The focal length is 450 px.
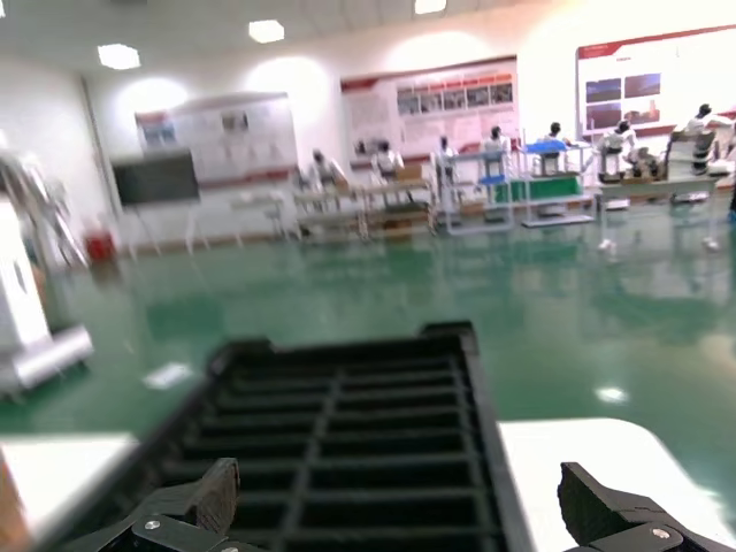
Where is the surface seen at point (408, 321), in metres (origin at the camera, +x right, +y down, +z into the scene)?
(0.281, 0.310, 3.318)

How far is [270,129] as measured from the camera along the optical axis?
24.345 feet

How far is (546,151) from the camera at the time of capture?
21.554ft

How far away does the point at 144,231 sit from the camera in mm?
7762

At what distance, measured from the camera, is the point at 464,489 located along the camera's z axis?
1.113ft

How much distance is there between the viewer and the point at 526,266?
4.486 metres

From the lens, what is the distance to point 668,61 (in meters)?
6.038

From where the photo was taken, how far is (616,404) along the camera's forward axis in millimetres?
2014

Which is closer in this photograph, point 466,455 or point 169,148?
point 466,455

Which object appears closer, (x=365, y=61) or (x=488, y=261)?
(x=488, y=261)

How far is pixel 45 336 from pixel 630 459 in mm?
3303

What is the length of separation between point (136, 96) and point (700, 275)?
8342mm

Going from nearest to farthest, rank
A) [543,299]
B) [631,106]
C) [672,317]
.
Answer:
[672,317]
[543,299]
[631,106]

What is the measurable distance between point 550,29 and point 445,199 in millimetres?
2824

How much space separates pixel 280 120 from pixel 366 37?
74.00 inches

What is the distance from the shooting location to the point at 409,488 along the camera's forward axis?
373 millimetres

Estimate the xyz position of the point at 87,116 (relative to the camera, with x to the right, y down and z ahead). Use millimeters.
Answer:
(-4912, -2826, 7749)

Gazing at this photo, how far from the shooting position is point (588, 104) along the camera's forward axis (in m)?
6.351

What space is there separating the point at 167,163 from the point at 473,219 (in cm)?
497.6

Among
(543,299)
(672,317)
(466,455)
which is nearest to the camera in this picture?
(466,455)

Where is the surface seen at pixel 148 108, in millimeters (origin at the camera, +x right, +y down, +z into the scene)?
(-3766, -2900, 7594)

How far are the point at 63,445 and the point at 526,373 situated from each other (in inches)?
84.66

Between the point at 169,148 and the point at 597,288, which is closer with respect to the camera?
the point at 597,288
